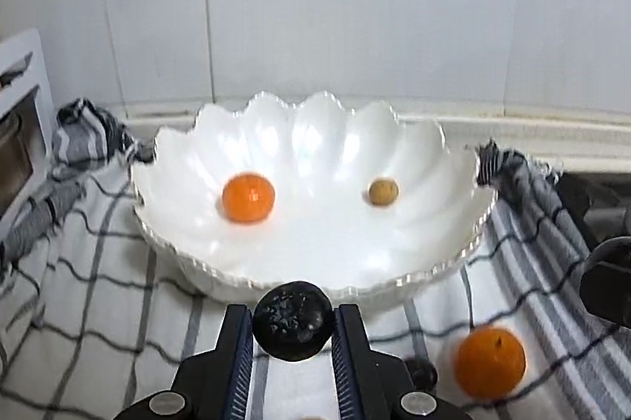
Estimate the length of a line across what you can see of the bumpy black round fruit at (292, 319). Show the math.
Physical size ≈ 2.1 cm
Edge pixels: (276, 287), (311, 356)
Size in the image = √((311 − 276)² + (356 − 287)²) = 77 px
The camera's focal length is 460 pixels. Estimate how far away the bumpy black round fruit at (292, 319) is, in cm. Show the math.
Depth = focal length × physical size ÷ size in the image = 460 × 2.1 ÷ 77 = 12.5 cm
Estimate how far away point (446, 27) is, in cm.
44.6
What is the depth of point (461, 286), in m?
0.323
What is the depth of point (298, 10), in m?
0.437
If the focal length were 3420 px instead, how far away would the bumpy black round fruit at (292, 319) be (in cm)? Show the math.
Depth = focal length × physical size ÷ size in the image = 3420 × 2.1 ÷ 77 = 93.3 cm
